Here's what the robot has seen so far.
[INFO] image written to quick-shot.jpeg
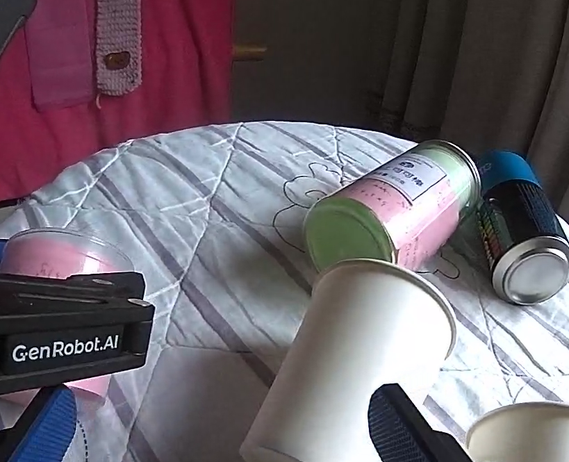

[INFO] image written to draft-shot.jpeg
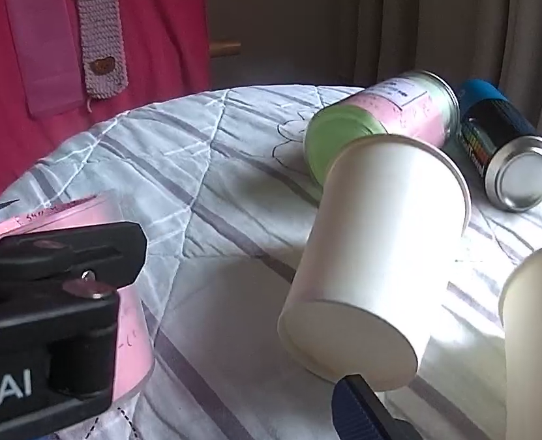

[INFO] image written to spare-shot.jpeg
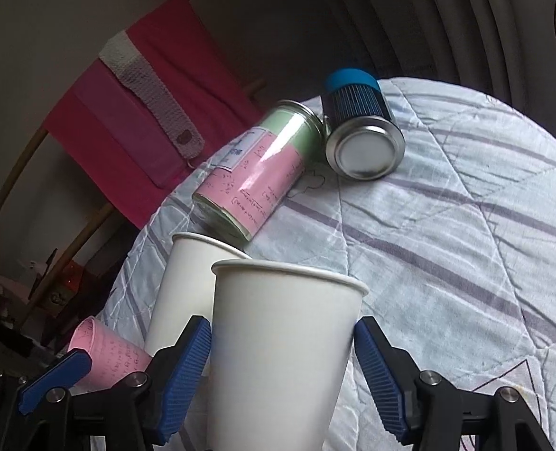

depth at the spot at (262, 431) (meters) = 0.091
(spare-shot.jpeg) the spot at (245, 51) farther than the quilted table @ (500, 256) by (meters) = 1.000
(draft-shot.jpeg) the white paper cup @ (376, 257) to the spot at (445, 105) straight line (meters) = 0.204
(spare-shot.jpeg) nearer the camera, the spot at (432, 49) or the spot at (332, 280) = spot at (332, 280)
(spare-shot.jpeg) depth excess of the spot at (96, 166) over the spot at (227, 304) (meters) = 0.862
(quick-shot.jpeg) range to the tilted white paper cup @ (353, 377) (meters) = 0.146
